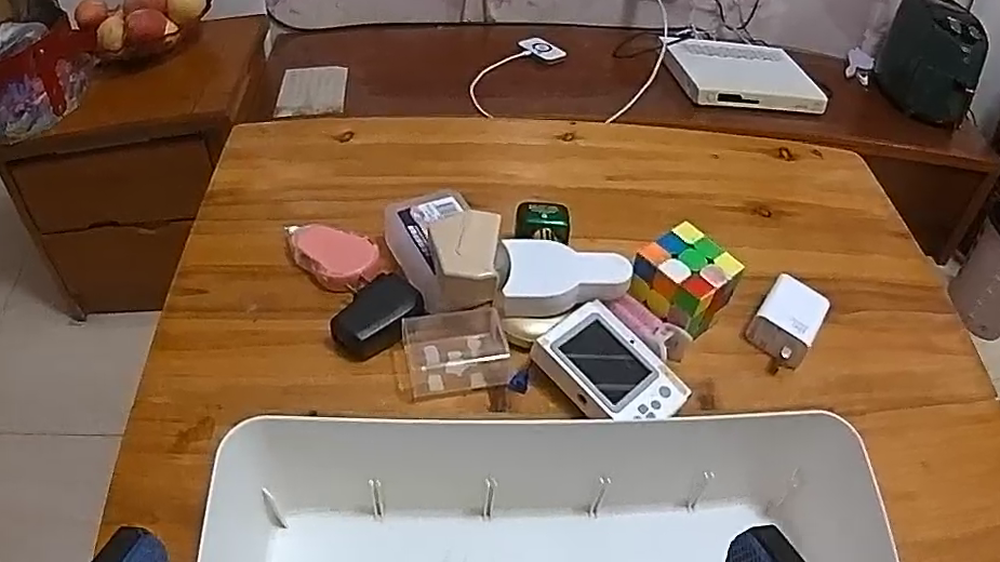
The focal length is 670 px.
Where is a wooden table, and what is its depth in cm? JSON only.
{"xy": [927, 420], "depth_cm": 38.7}
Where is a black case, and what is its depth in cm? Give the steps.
Position in the image: (375, 315)
Opposite edges: (341, 353), (410, 284)
Apparent span = √((410 - 341)² + (353 - 284)²) = 98 px
Real span ≈ 6.2 cm
Distance from the camera = focal length × real span / apparent span = 670 × 6.2 / 98 = 42.4 cm
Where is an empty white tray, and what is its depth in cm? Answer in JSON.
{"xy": [245, 485], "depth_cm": 30.4}
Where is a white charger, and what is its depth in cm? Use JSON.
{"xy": [788, 320], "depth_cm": 40.9}
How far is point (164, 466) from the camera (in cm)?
36.6
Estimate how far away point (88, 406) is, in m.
1.162
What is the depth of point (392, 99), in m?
1.139
